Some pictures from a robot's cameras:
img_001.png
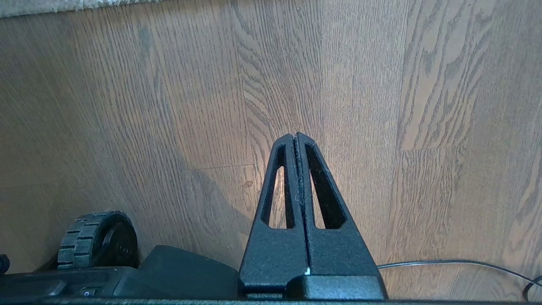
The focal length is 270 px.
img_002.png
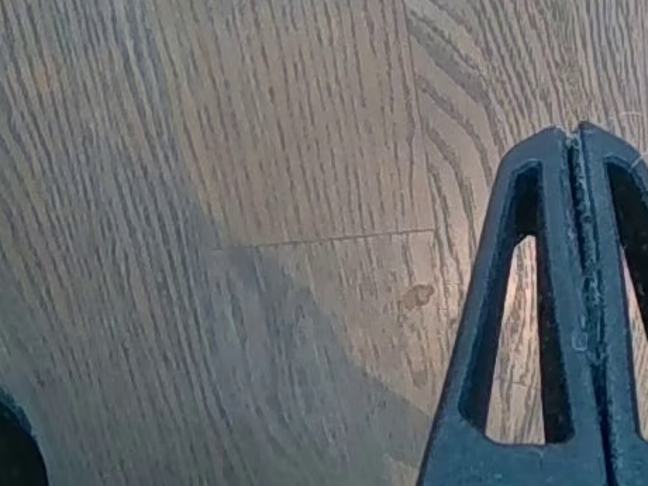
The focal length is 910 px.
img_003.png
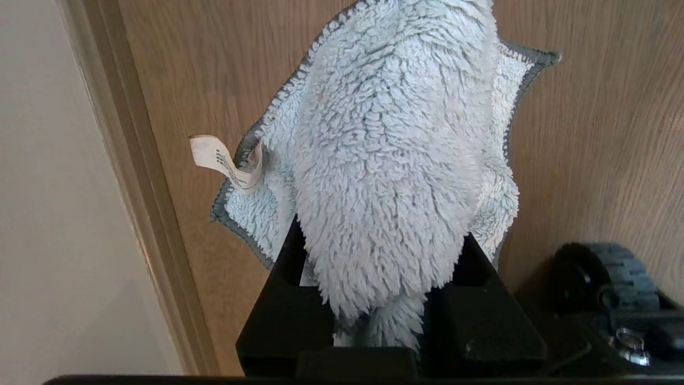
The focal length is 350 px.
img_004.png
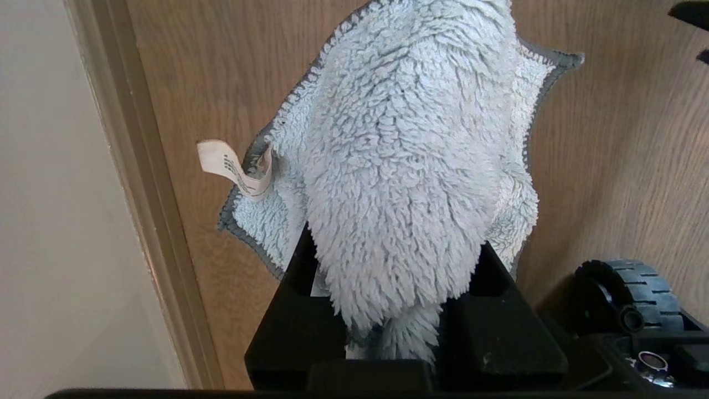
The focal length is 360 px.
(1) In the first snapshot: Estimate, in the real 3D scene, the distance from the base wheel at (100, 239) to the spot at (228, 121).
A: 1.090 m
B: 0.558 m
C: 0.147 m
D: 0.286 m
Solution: D
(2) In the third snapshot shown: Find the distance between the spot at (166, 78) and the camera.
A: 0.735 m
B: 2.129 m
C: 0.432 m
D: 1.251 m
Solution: C
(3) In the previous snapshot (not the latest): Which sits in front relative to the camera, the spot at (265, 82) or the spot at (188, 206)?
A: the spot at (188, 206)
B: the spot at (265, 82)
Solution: B
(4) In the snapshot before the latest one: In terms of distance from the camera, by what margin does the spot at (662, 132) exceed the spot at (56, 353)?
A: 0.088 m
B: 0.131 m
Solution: B
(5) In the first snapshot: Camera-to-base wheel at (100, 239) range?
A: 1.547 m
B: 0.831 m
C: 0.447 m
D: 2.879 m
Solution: C
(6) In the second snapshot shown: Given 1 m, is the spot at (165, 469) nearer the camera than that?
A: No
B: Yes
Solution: B
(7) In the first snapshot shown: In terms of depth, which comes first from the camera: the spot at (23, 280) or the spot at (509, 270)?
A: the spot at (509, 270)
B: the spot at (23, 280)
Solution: B
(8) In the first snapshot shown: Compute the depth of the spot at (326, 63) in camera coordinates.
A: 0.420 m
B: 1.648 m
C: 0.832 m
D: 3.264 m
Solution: A
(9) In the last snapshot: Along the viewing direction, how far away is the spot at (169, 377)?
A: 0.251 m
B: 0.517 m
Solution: B
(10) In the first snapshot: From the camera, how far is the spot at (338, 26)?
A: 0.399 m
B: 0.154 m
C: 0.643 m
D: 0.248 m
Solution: A
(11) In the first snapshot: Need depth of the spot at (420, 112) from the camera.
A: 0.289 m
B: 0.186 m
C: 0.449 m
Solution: C
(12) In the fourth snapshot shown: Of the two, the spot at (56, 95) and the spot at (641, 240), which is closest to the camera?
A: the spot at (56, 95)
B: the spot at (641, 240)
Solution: A
